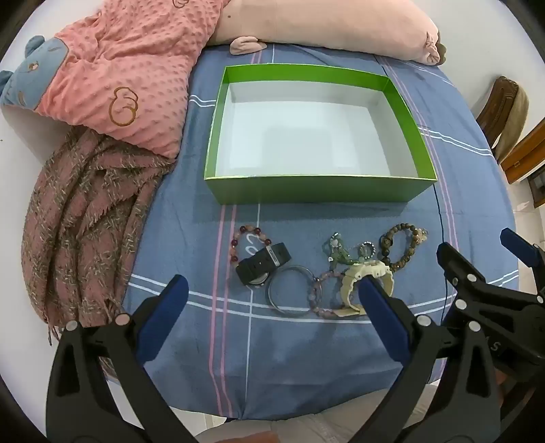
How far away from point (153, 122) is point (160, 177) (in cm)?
8.1

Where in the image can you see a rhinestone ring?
(368,248)

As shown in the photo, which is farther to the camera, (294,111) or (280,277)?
(294,111)

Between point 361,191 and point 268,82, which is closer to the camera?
point 361,191

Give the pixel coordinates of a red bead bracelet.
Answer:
(236, 238)

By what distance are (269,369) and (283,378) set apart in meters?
0.022

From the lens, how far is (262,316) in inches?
8.94

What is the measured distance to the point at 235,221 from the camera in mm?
262

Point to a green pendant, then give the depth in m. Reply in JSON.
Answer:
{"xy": [336, 252], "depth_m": 0.243}

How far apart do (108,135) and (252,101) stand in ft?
0.784

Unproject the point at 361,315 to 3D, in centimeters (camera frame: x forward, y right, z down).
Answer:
(22.4, 11.2, 12.2)

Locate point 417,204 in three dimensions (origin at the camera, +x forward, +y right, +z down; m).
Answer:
(0.268, 0.224, -0.020)

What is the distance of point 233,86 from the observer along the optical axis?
29.4 centimetres

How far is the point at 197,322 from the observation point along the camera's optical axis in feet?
0.731

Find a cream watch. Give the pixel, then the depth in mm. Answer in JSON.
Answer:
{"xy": [370, 267], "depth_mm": 204}

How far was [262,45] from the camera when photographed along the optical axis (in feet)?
1.246

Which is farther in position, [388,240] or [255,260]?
[388,240]

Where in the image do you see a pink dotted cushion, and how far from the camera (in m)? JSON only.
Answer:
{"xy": [119, 78], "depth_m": 0.178}

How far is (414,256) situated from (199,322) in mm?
300

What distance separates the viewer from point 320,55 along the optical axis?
0.371 meters

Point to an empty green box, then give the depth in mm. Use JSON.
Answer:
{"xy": [313, 189], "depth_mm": 230}

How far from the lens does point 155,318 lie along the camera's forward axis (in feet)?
0.238

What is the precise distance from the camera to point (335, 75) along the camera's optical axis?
0.894 feet
